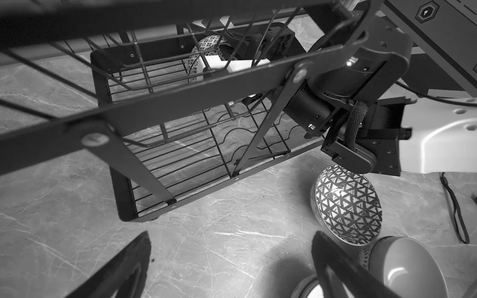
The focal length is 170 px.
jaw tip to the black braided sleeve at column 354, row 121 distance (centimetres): 18
